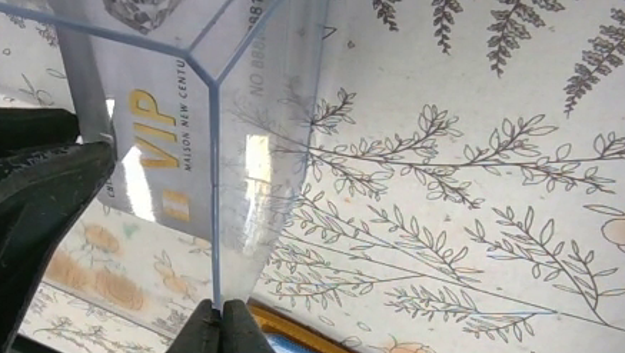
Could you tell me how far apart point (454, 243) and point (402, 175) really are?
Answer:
They're about 2.9 cm apart.
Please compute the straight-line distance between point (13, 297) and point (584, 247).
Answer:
About 14.8 cm apart.
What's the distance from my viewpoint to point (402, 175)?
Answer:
Roughly 18.0 cm.
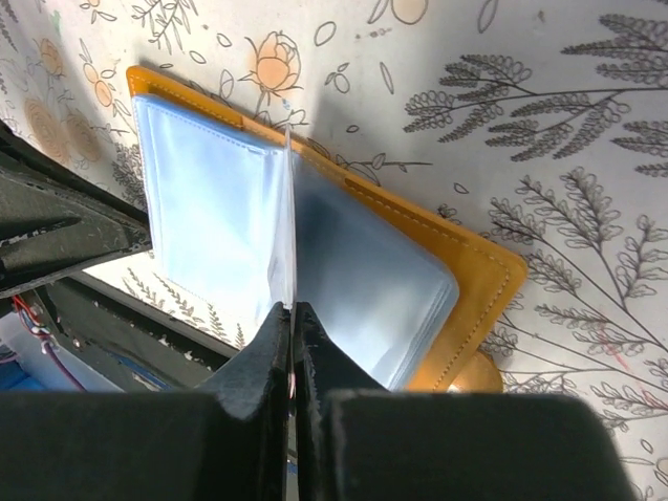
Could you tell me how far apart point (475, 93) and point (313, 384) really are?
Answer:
They're about 7.9 cm apart.
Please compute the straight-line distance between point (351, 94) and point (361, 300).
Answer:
About 6.2 cm apart.
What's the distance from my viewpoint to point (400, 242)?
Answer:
Roughly 13.2 cm.
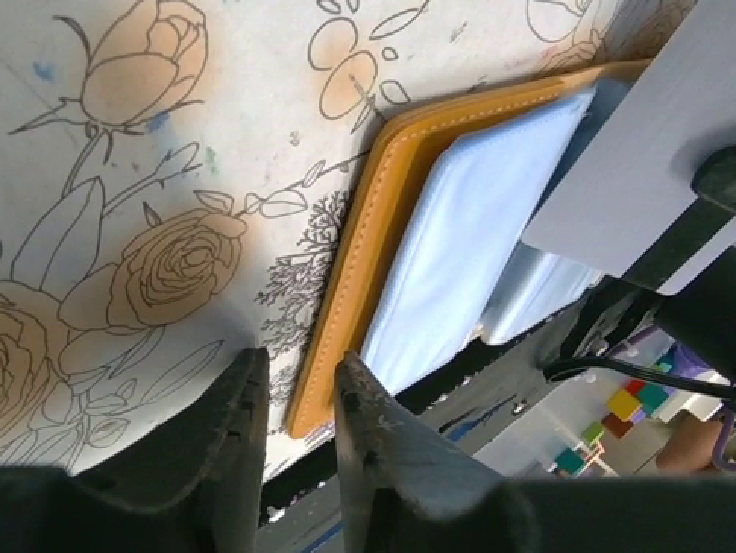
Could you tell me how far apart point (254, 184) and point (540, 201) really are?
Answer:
They're about 10.6 cm apart.
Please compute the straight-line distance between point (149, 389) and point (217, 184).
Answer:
About 4.9 cm apart.
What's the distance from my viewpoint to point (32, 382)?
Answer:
Roughly 10.3 cm.
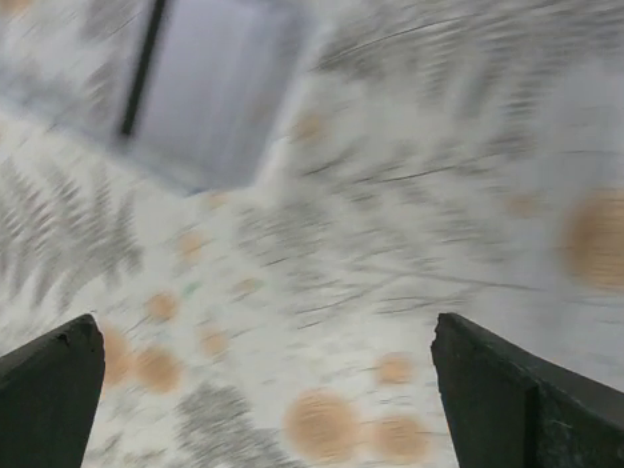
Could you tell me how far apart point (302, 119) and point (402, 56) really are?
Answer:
They're about 5.8 cm apart.
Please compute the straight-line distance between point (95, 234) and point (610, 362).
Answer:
About 28.6 cm apart.
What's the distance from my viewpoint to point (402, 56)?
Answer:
Roughly 28.6 cm.
